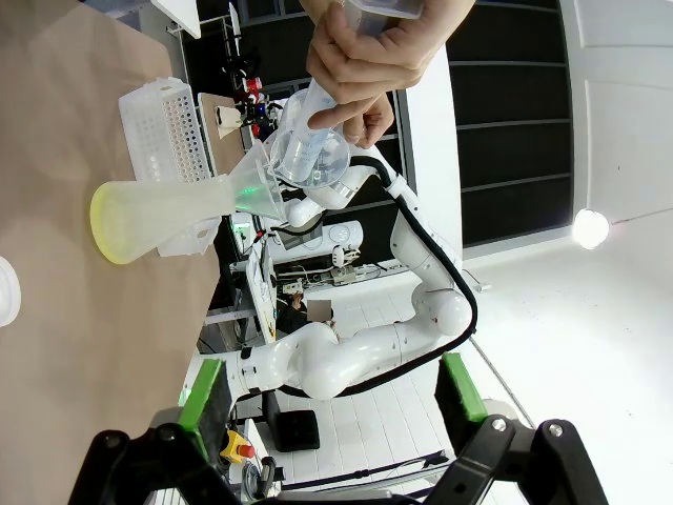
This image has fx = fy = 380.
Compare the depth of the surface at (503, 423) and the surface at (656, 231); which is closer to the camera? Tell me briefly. Pretty sure it's the surface at (503, 423).
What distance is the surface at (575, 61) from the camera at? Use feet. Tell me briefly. Depth: 14.8 ft.
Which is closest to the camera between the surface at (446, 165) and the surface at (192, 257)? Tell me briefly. I'd say the surface at (192, 257).
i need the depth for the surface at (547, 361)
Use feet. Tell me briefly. Looks like 11.3 ft.
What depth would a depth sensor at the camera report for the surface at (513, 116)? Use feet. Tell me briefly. It's roughly 15.6 ft from the lens.
